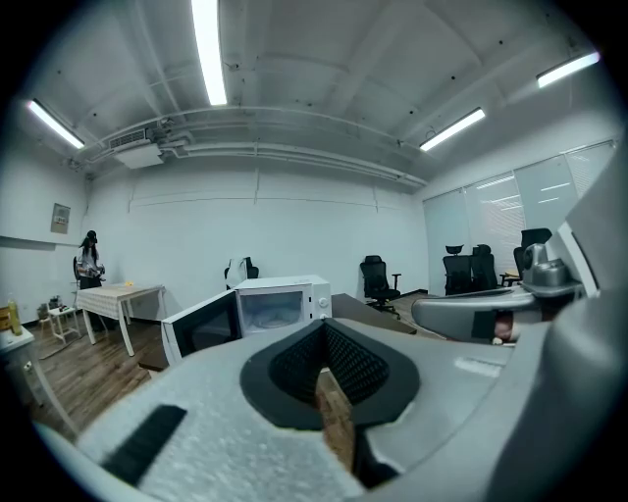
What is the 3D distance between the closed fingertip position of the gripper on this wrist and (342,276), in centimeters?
267.6

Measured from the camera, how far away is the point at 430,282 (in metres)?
3.204

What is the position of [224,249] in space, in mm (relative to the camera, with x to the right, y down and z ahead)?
(-1495, 4, 2141)

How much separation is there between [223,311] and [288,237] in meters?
2.053

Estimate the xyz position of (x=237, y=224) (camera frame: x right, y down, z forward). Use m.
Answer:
(-1.304, -0.414, 2.235)

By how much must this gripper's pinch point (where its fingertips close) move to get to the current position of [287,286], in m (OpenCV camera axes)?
(-0.143, 0.111, 0.520)

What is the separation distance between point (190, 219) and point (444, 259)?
432.7cm

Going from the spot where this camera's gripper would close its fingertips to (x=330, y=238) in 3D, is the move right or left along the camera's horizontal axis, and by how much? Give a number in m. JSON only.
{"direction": "right", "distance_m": 0.218}

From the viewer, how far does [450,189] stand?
8.207 ft

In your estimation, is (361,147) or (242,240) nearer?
(242,240)

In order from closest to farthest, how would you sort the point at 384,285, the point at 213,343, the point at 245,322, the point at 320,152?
the point at 213,343
the point at 245,322
the point at 320,152
the point at 384,285

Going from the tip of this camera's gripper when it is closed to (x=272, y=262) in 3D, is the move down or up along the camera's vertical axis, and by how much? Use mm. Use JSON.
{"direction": "down", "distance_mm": 160}

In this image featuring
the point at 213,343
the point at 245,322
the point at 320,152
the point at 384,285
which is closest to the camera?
the point at 213,343

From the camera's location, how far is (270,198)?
2427 millimetres

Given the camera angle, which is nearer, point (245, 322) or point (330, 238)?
point (245, 322)

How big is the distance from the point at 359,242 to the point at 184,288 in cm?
322.0

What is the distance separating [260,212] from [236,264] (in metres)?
0.941

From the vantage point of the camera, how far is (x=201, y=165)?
207.5 cm

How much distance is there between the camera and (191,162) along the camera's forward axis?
2.013m

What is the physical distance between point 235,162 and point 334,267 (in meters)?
2.662

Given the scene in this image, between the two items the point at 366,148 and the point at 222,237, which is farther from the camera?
the point at 366,148

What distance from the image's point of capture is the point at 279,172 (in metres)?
2.506

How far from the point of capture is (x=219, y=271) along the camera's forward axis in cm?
208.9

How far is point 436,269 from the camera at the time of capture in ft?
10.018

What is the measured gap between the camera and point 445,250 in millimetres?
2800

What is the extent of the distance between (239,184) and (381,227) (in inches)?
114.40

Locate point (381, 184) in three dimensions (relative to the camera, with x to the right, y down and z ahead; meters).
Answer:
(1.501, -1.532, 3.199)
